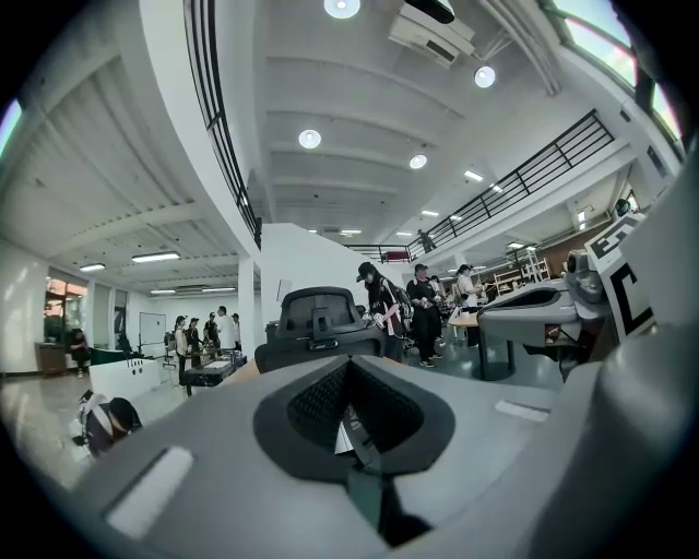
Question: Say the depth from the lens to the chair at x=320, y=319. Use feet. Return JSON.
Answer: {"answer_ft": 1.8}

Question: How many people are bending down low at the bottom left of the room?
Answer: There is one person bending down there.

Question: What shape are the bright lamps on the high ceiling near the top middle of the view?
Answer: Round, like discs

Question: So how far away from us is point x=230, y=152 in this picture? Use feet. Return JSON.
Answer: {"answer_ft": 6.0}

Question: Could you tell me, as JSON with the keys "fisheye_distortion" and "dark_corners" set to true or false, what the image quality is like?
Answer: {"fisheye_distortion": true, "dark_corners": true}

